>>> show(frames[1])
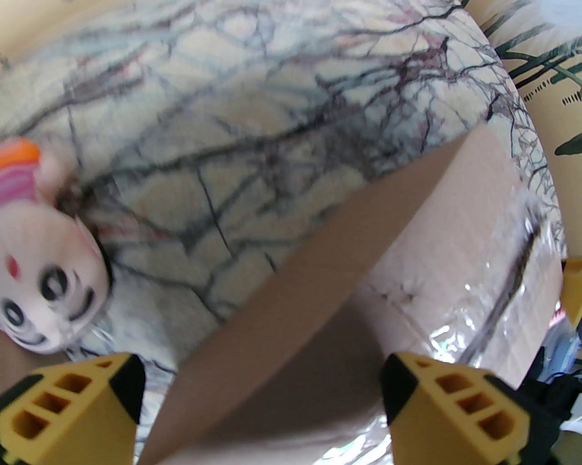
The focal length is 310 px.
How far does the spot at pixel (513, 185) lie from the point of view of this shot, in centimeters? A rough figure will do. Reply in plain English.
About 11 centimeters.
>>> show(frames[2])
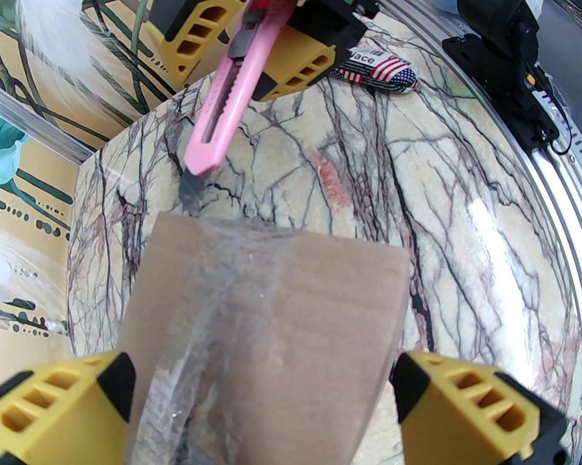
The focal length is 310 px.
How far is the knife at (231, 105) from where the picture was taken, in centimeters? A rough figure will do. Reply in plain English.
The knife at (231, 105) sits about 13 centimeters away.
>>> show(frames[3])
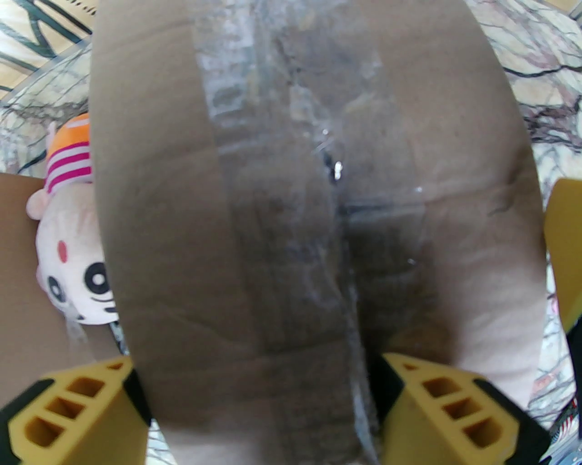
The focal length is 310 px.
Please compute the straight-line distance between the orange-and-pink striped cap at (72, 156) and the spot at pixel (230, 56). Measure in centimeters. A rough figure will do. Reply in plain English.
My estimate is 18 centimeters.
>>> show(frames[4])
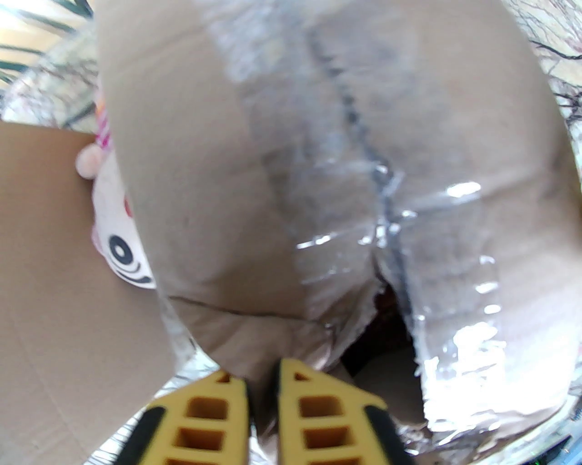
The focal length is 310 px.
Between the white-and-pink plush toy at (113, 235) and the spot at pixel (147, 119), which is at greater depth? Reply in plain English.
The farther one is the white-and-pink plush toy at (113, 235).
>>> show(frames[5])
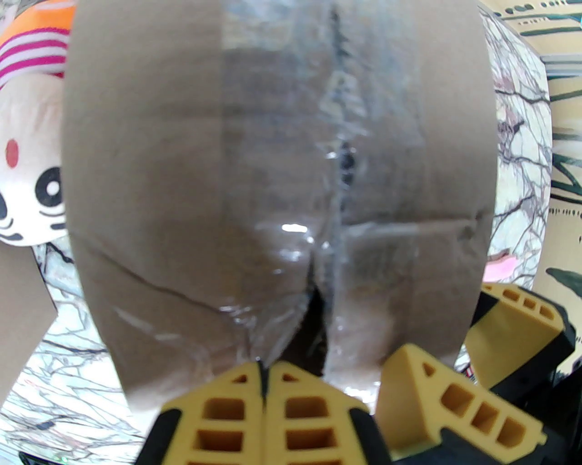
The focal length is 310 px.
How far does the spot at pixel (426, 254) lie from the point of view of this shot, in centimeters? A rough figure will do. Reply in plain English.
Depth: 8 centimeters.
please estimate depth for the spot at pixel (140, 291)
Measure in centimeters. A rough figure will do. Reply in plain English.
Close to 8 centimeters.
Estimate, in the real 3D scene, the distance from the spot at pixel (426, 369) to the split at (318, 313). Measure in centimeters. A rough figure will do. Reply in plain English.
I'd say 4 centimeters.
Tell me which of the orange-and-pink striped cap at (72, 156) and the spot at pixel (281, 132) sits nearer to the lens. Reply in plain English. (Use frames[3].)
The spot at pixel (281, 132) is closer.
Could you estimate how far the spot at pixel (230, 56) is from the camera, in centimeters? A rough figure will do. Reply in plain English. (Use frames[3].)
Roughly 7 centimeters.
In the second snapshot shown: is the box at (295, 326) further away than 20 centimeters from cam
No.
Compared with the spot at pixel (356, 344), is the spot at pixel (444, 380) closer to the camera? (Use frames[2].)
Yes.
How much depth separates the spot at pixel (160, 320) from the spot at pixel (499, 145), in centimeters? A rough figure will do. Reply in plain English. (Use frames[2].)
The spot at pixel (499, 145) is farther by 11 centimeters.
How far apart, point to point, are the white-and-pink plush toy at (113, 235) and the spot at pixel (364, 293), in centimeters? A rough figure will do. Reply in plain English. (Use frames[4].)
Somewhere around 15 centimeters.
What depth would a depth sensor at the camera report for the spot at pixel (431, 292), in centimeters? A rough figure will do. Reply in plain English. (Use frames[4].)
Estimated at 6 centimeters.
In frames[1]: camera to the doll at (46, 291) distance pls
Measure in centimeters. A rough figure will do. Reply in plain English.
About 14 centimeters from the camera.
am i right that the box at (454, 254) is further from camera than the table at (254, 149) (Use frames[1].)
No.
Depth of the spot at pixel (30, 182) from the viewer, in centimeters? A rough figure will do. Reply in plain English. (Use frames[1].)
About 17 centimeters from the camera.
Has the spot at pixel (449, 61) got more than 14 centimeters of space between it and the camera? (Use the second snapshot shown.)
Yes.
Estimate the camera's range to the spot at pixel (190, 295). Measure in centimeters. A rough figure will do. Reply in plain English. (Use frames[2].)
I'd say 13 centimeters.
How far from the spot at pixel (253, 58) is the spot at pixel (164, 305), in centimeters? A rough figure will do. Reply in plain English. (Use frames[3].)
Best guess: 6 centimeters.
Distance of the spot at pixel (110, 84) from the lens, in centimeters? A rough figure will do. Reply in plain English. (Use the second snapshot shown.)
50 centimeters from the camera.
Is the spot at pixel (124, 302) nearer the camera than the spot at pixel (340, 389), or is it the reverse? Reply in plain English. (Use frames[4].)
I'd say the spot at pixel (340, 389).
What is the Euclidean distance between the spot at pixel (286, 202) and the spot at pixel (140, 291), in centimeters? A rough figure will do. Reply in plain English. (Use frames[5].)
~5 centimeters
